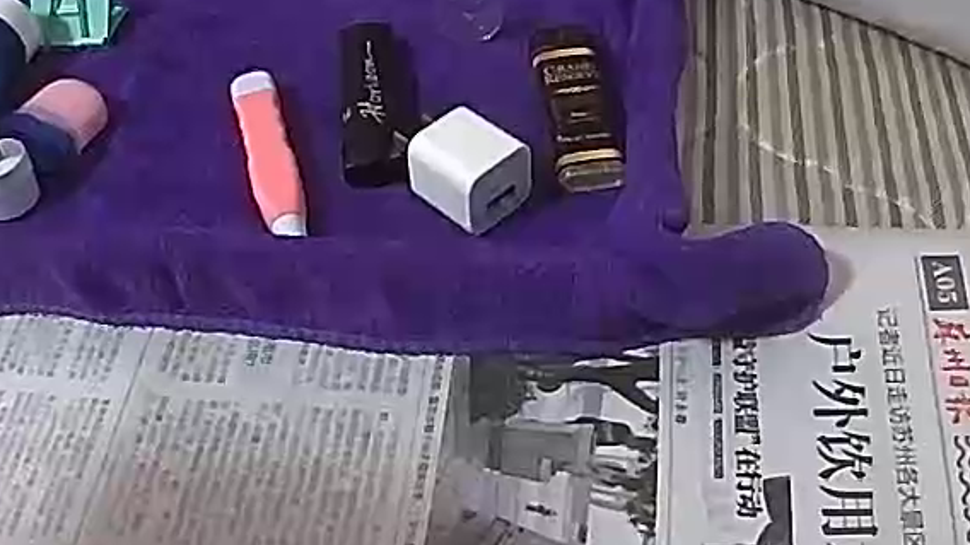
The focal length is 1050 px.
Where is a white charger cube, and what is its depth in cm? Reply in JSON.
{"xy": [470, 166], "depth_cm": 31.6}
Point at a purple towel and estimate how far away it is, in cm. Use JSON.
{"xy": [183, 286], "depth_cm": 30.3}
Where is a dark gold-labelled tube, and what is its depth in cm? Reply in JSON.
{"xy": [581, 108], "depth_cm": 35.4}
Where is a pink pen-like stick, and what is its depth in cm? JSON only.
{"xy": [268, 151], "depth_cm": 34.6}
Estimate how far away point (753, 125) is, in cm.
36.9
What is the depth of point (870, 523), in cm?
26.3
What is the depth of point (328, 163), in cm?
35.8
